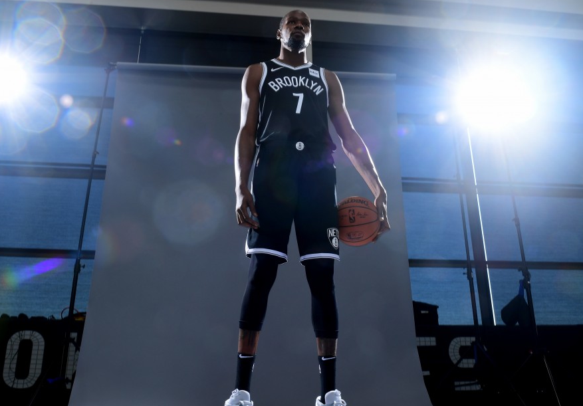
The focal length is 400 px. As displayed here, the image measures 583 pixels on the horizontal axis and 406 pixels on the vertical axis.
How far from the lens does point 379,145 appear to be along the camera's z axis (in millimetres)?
2973

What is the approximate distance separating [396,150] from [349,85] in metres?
0.64

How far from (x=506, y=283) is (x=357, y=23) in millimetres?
2960

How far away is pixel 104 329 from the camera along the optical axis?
2378mm

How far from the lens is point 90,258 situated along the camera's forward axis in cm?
363

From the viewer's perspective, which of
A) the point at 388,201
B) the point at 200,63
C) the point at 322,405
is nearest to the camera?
the point at 322,405

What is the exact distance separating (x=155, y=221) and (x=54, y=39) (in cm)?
198

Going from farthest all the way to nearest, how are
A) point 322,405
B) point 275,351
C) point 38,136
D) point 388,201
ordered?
point 38,136 → point 388,201 → point 275,351 → point 322,405

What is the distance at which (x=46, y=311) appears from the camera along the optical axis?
12.3 ft

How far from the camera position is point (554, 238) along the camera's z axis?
449cm

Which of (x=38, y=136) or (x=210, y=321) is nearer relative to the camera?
(x=210, y=321)

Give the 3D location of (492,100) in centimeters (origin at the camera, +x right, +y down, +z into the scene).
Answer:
(191, -98, 387)

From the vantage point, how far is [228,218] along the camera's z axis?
2697 mm

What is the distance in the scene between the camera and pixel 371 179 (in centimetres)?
166

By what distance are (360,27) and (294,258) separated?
6.57 feet

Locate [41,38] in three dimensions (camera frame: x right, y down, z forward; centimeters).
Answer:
(-212, -140, 333)

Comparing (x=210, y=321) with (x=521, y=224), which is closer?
(x=210, y=321)

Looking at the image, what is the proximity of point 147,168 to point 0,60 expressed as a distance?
6.09 ft

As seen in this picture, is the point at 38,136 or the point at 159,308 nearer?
the point at 159,308

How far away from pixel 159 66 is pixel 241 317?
235cm

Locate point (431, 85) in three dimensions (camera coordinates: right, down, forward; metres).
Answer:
(1.32, -1.11, 3.79)

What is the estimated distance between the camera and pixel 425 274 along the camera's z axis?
4.17m

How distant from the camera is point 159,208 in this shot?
2.70 m
